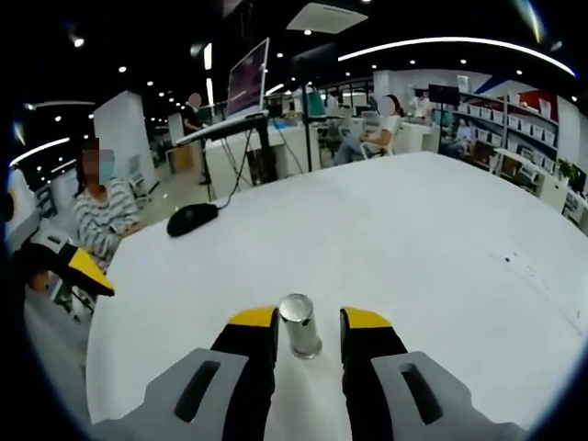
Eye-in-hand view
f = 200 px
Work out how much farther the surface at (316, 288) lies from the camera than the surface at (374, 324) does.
Around 11.3 centimetres.
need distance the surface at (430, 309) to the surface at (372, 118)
Around 369.0 centimetres.
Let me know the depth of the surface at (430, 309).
Around 14.5 centimetres.
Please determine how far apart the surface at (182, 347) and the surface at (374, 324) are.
Around 17.3 centimetres.
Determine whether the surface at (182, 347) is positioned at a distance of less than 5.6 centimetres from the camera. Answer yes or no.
No.
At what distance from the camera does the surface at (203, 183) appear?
Around 319.4 centimetres.
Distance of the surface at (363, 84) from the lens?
Around 447.3 centimetres.
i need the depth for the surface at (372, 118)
Around 302.9 centimetres.
